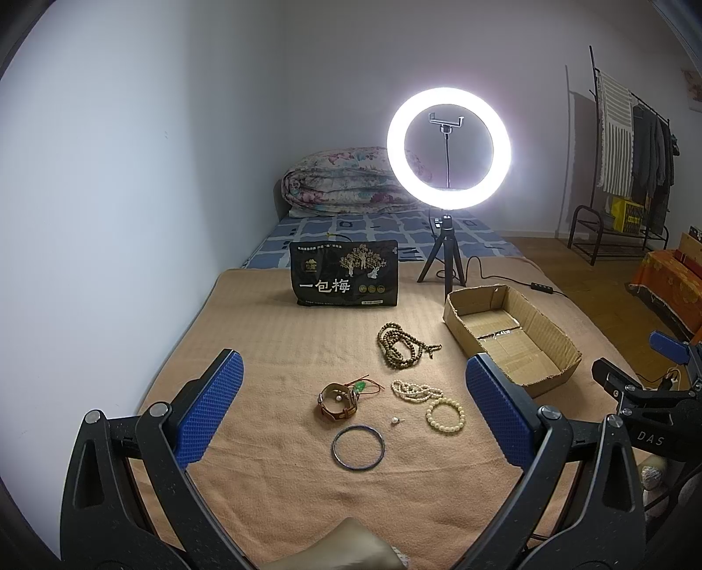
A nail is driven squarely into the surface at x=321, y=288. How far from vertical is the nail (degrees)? 75 degrees.
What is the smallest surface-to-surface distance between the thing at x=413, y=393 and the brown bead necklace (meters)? 0.036 m.
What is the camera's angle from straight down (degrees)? 60 degrees.
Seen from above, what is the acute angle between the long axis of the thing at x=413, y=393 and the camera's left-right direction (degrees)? 15 degrees.
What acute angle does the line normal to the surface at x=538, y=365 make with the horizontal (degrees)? 87 degrees.
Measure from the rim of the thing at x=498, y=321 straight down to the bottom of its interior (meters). 0.058 m.
